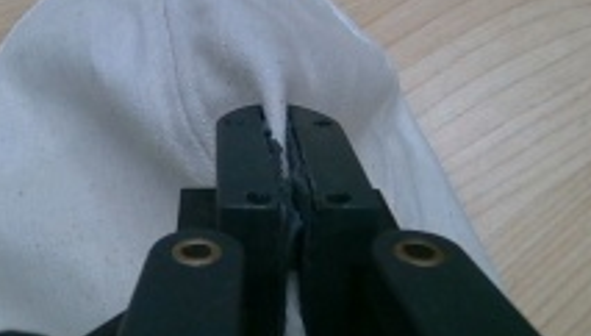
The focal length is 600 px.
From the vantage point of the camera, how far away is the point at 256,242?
0.271 ft

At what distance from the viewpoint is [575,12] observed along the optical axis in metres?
0.234

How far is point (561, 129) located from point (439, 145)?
4.2cm

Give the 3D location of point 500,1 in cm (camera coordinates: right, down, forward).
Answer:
(7.6, -6.3, 23.4)

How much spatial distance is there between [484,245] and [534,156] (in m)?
0.038

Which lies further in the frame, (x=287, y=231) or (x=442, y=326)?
(x=287, y=231)

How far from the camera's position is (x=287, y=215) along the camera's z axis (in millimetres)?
88

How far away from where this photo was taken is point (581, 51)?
0.228 metres

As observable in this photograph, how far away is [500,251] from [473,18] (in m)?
0.087

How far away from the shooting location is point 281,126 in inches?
4.58

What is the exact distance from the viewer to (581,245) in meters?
0.202

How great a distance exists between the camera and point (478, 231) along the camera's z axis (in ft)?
0.657

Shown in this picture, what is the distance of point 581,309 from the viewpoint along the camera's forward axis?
19.4cm

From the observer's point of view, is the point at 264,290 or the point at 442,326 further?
the point at 264,290

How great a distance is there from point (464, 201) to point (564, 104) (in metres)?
0.053

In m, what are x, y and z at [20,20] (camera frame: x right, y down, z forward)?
(-0.096, -0.051, 0.196)

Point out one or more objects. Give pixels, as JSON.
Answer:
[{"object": "cap", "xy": [81, 206]}]
